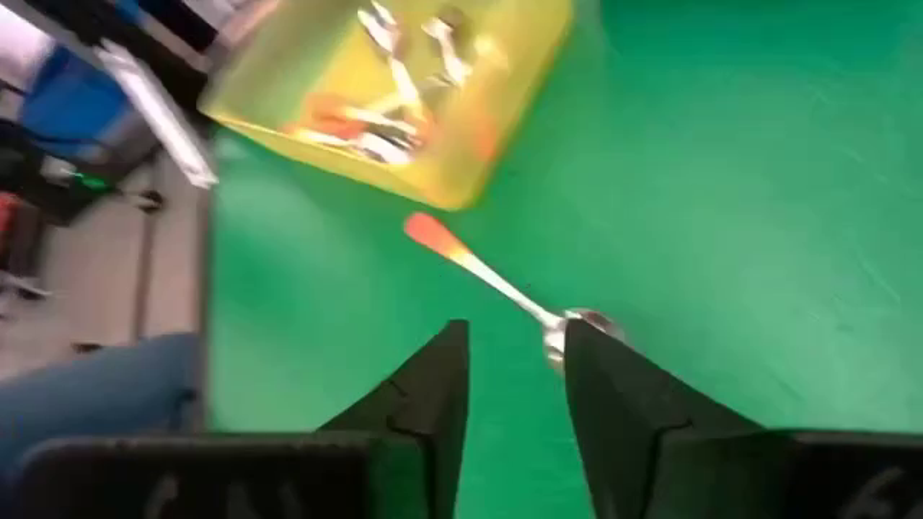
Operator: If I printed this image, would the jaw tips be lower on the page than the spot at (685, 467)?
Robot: no
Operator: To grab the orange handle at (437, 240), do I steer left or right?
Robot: left
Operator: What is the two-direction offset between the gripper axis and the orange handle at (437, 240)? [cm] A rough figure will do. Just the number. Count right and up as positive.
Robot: (-3, -4)
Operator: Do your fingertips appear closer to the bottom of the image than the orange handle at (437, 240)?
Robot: yes
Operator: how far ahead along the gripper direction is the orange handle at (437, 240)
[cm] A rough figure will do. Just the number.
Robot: 19
